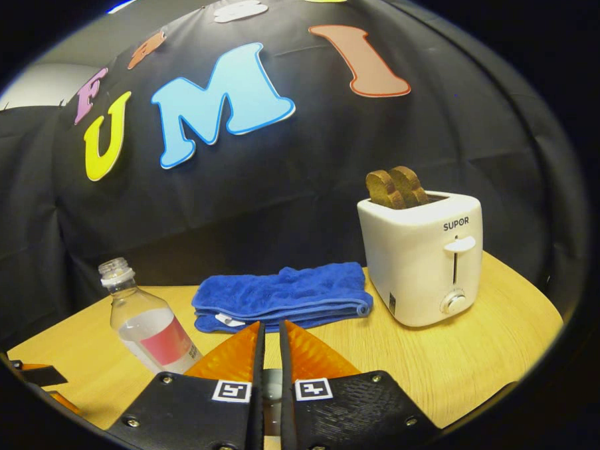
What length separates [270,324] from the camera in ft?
0.94

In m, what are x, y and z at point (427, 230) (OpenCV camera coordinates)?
(0.125, 0.004, 0.179)

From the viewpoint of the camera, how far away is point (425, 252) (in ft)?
0.60

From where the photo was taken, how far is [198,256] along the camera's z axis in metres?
0.48

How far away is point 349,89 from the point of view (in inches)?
13.91

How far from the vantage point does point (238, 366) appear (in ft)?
0.25

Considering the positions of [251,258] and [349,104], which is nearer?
[349,104]

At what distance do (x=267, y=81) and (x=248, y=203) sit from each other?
1.044 feet

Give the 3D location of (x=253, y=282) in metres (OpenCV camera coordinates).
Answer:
(-0.092, 0.132, 0.407)

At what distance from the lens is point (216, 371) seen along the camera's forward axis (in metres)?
0.07

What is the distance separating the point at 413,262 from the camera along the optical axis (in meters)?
0.20

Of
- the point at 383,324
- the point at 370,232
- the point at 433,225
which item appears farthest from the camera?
the point at 370,232

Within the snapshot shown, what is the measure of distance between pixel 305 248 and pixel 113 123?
0.73 metres

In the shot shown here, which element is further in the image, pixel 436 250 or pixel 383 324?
pixel 383 324

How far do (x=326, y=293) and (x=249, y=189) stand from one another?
0.28 meters

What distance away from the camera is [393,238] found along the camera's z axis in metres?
0.22

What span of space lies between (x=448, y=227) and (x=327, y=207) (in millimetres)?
269

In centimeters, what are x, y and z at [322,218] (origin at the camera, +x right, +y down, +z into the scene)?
(4.6, -1.5, 42.8)

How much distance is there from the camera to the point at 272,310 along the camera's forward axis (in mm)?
290

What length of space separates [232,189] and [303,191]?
151mm

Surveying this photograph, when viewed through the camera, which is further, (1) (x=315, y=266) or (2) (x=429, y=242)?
(1) (x=315, y=266)

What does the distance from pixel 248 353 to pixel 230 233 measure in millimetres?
391

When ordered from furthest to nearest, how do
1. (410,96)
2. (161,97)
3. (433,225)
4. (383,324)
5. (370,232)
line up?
(161,97) > (410,96) > (370,232) > (383,324) > (433,225)
